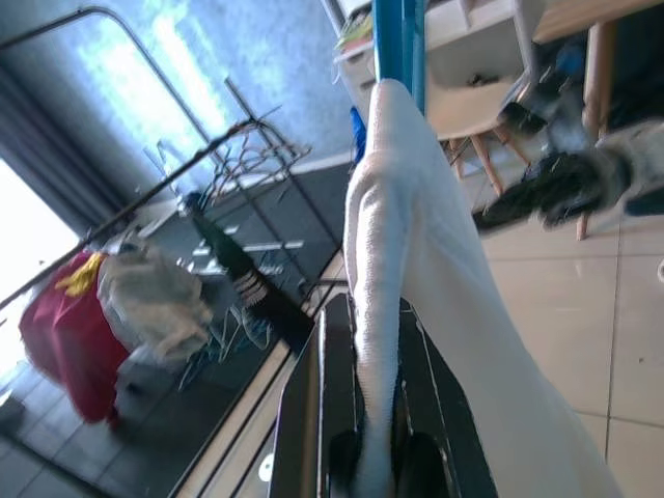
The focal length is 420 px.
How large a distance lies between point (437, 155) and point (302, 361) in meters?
0.074

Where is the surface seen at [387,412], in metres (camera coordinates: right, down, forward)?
(0.008, 0.027, 0.067)

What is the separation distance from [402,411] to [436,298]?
0.194 feet

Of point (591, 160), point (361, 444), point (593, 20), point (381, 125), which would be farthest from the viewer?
point (593, 20)

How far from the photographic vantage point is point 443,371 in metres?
0.073

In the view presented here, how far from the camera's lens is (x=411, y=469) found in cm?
6.4

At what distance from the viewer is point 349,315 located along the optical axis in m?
0.083

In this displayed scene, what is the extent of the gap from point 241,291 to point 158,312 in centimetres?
22.2

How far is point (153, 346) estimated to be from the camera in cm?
89.6

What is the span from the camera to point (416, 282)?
11.9 cm

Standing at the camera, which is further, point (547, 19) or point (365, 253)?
point (547, 19)

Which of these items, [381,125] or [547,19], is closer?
[381,125]

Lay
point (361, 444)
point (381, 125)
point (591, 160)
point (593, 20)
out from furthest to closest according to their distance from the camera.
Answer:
point (593, 20), point (591, 160), point (381, 125), point (361, 444)

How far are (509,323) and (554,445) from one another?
4.3cm

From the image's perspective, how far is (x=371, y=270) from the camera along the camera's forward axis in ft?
0.262

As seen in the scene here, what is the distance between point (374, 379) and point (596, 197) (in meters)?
0.421

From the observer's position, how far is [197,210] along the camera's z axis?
1130mm

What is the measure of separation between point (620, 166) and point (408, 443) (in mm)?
445

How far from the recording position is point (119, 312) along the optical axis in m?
0.904

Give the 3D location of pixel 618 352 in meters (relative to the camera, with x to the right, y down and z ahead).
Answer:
(0.729, 0.278, 1.080)

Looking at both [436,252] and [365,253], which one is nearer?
[365,253]

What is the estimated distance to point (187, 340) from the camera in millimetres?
967

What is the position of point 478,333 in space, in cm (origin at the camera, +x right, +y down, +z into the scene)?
(4.1, 2.6, 12.2)
